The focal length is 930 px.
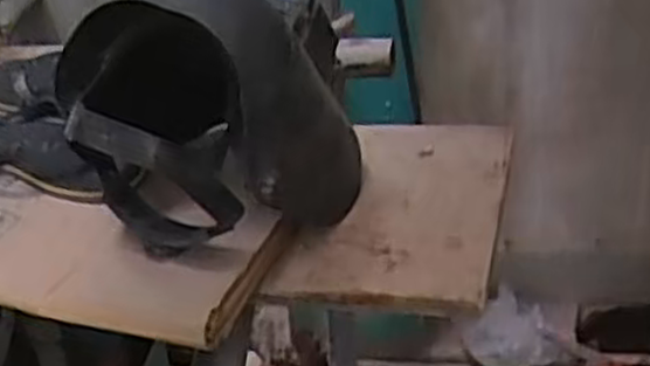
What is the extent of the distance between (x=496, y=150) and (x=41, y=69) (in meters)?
0.506

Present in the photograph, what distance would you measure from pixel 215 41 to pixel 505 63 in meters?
0.897

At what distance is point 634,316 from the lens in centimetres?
190.4

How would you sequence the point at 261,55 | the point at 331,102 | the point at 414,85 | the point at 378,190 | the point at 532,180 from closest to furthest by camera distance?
the point at 261,55 → the point at 331,102 → the point at 378,190 → the point at 414,85 → the point at 532,180

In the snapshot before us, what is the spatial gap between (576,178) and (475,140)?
0.768 meters

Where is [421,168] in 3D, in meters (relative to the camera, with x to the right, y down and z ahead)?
(0.097, -0.014, 0.941)

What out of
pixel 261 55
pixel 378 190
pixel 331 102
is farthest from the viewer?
pixel 378 190

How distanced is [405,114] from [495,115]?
16.7 cm

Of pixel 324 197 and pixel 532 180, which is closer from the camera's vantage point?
pixel 324 197

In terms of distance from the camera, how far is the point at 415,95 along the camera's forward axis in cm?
151.5

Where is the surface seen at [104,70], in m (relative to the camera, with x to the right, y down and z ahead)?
(-0.187, -0.095, 0.784)

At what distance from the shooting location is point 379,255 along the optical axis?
827mm

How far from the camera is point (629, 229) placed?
69.02 inches

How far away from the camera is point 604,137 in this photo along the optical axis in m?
1.629

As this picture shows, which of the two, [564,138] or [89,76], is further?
[564,138]

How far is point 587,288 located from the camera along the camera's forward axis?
6.068 ft

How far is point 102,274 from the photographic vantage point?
806mm

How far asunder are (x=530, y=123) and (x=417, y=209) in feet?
2.487

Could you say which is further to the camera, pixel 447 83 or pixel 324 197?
pixel 447 83

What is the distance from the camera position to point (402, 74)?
1.469m

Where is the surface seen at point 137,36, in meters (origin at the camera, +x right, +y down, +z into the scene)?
(-0.151, -0.117, 0.741)

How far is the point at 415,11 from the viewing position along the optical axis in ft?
4.744

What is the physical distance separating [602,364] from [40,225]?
1.242 m
